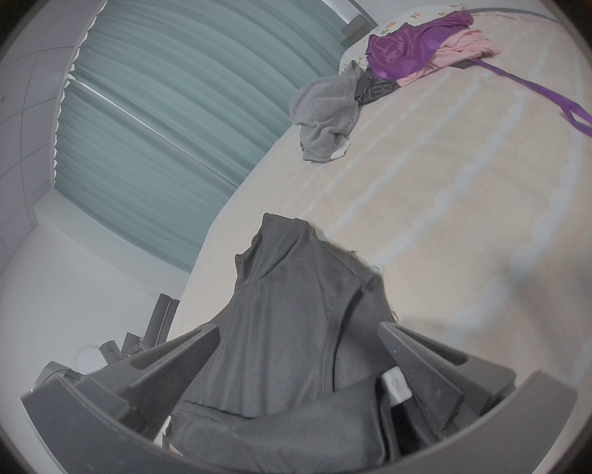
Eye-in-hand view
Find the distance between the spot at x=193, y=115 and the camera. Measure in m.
1.164
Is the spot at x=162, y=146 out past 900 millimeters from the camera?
yes
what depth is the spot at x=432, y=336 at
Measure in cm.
8.1
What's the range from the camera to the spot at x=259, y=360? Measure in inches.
6.6
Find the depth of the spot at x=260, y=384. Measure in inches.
5.7
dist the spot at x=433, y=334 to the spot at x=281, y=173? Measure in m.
0.526
